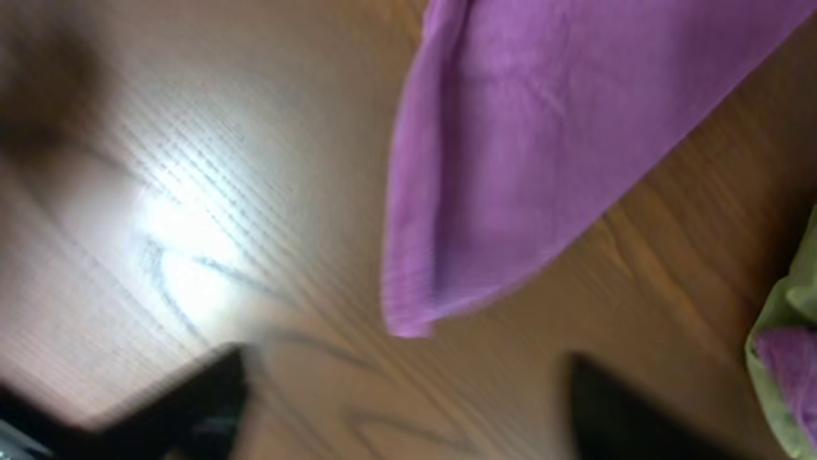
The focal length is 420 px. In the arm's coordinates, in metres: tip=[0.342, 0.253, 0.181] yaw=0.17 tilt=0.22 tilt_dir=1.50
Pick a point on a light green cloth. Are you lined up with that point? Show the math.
Light green cloth: pixel (789, 308)
Spot straight below the gripper: (390, 220)
Error right in the picture: about 0.284 m
Error up in the picture: about -0.061 m
Picture right, in the arm's axes = (cos(yaw), sin(yaw)) = (cos(0.17), sin(0.17)) = (0.986, 0.169)
Picture up, in the arm's axes = (-sin(yaw), cos(yaw)) = (-0.169, 0.986)
Move = error right * picture right + error up * picture up = 0.284 * (0.986, 0.169) + (-0.061) * (-0.169, 0.986) = (0.290, -0.012) m
Target = tip + move = (0.342, 0.253) + (0.290, -0.012) = (0.632, 0.241) m
Length of the move = sqrt(0.290^2 + (-0.012)^2) = 0.290 m
Lined up (within 0.02 m)? 0.290 >= 0.02, so no
